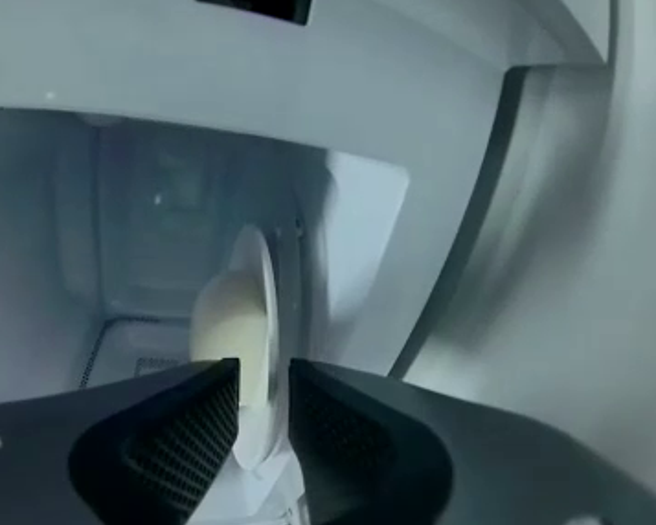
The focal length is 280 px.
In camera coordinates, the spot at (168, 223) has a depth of 32.4 centimeters.
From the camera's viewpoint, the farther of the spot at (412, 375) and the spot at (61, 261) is the spot at (61, 261).
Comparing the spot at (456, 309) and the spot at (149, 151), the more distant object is the spot at (149, 151).
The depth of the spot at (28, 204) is 14.6 centimeters.
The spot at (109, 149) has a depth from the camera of 25.5 centimeters.
